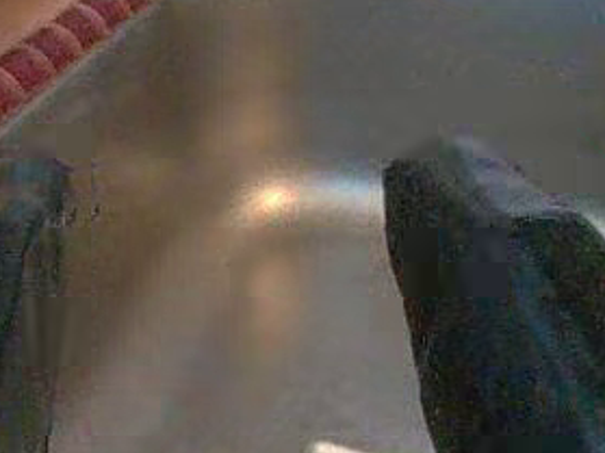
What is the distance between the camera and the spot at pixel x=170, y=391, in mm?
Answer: 367
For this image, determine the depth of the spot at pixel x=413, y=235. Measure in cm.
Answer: 9.6
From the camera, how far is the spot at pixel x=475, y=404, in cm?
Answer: 7.8
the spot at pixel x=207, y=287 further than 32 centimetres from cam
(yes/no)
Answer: Yes
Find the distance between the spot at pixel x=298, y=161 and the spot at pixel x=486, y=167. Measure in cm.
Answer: 34.9
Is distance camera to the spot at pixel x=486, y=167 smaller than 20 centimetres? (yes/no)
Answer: Yes
